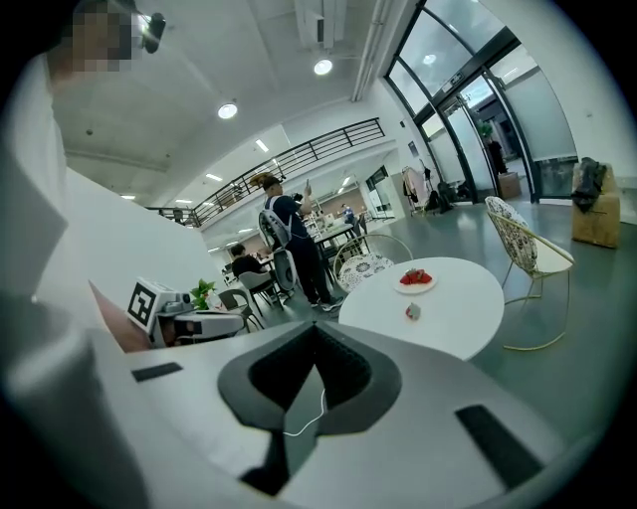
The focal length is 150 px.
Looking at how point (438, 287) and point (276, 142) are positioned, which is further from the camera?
point (276, 142)

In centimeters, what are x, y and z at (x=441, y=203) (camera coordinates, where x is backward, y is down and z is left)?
(-306.7, -118.0, -313.4)

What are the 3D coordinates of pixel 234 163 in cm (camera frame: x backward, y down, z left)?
(-451.0, -306.9, 291.9)

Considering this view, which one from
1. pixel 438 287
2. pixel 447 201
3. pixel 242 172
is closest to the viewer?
pixel 438 287

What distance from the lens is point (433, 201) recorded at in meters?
3.245

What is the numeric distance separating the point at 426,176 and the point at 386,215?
7.923ft

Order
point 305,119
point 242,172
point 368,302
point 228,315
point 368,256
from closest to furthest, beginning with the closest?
point 228,315
point 368,302
point 368,256
point 305,119
point 242,172

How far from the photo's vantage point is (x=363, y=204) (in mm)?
5672

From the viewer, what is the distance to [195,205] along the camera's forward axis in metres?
5.070

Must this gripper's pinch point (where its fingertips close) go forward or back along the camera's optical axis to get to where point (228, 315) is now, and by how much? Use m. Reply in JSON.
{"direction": "forward", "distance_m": 0.092}

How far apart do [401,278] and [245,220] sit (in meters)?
5.402

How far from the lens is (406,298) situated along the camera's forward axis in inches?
15.98

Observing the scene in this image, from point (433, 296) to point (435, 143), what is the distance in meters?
4.723

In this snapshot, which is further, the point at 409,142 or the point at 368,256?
the point at 409,142

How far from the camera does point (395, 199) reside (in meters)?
4.643

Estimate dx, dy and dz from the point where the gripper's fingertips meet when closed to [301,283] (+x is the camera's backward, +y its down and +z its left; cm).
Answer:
(-169.1, 35.9, 18.6)

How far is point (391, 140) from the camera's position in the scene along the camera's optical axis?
13.048 feet

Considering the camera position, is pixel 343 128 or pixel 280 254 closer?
pixel 280 254

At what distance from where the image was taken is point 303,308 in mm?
2062

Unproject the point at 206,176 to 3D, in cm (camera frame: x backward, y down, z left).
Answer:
(-448.1, -271.3, 405.8)

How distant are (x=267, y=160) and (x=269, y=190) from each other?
391.6cm

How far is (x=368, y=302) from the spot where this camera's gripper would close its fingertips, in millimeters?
435

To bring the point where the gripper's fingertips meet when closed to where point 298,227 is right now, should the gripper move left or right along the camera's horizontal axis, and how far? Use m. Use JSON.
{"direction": "left", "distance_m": 0.192}

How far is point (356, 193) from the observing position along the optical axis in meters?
5.629

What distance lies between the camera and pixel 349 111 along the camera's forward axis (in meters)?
3.964

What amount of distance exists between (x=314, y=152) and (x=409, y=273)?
198.34 inches

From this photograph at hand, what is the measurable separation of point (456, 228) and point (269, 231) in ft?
10.389
